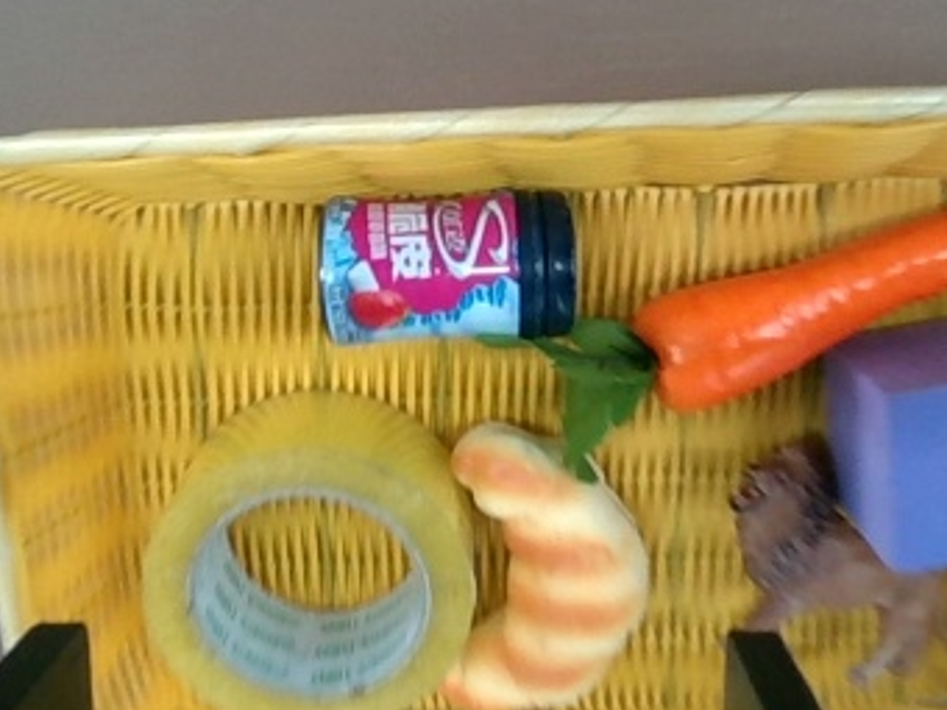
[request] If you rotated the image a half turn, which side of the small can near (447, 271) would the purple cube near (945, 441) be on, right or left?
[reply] left
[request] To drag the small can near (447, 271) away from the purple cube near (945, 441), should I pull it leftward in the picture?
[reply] yes
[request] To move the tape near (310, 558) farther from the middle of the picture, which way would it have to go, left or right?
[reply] left
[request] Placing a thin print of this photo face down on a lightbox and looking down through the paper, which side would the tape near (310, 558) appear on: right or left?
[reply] right
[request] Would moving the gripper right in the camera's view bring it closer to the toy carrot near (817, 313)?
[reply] yes
